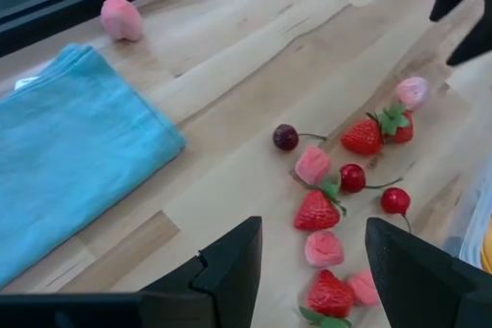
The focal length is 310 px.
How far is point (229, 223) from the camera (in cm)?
24.4
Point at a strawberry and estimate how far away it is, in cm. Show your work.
Pixel: (317, 217)
Endpoints: (314, 190), (322, 229)
Span in pixels = √((322 - 314)² + (229 - 190)²) = 40 px
Physical span ≈ 3.1 cm
Depth = focal length · physical span / span in pixels = 310 · 3.1 / 40 = 24.0 cm
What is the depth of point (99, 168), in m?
0.228
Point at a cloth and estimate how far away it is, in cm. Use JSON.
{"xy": [77, 140], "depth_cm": 23.2}
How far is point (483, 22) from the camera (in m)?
0.251
